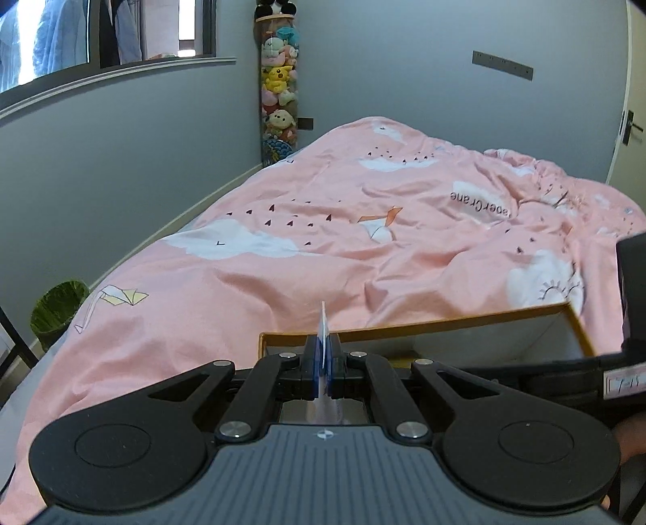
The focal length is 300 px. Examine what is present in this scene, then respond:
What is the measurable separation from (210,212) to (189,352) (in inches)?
14.54

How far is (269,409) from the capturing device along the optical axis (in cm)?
7.1

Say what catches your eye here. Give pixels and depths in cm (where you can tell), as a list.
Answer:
- rumpled pink duvet (364, 243): 48.6 cm
- green bin (56, 310)

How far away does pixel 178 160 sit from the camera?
4.591ft

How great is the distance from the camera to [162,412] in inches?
2.36

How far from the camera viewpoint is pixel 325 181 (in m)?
0.680

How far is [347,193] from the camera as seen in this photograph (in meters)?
0.629

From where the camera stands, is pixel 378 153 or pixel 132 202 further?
pixel 132 202

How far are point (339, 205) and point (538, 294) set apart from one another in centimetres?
39.2

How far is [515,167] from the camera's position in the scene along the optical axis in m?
0.974

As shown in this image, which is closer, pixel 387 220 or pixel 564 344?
pixel 564 344

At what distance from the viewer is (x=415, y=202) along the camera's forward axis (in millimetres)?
602

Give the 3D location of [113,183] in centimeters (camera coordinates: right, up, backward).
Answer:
(-93.5, 38.1, -105.1)

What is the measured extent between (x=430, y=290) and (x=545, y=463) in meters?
0.322

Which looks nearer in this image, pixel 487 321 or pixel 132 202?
pixel 487 321

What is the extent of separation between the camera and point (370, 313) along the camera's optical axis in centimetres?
36.7

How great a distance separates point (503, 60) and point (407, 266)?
1919 mm

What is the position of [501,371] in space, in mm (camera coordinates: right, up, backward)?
(123, -71, -177)
